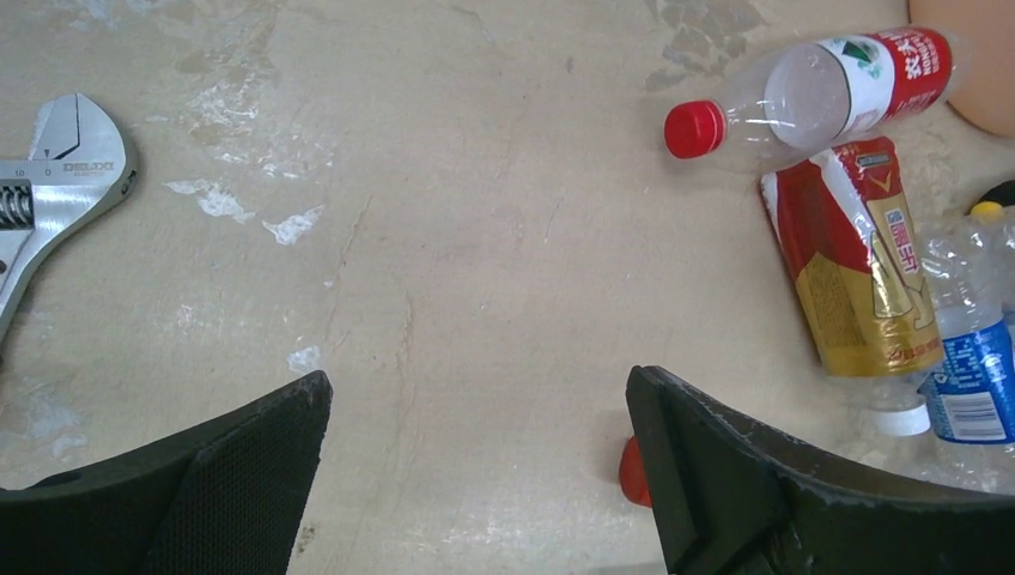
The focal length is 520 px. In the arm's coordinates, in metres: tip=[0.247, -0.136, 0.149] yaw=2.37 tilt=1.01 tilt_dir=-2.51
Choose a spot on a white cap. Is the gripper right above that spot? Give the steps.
White cap: at (900, 424)
Where the gripper would land: (429, 370)
Error right in the picture: about 0.282 m
Error up in the picture: about -0.030 m
Picture right, in the arm's axes = (cos(yaw), sin(yaw)) = (cos(2.37), sin(2.37)) = (-0.717, 0.697)
Picture up, in the arm's axes = (-sin(yaw), cos(yaw)) = (-0.697, -0.717)
Move = error right * picture right + error up * picture up = 0.282 * (-0.717, 0.697) + (-0.030) * (-0.697, -0.717) = (-0.181, 0.218) m
Goal = tip + move = (0.247, -0.136) + (-0.181, 0.218) = (0.066, 0.082) m
Distance to move = sqrt((-0.181)^2 + 0.218^2) = 0.283 m
Lined up (within 0.02 m)? 0.283 >= 0.02, so no
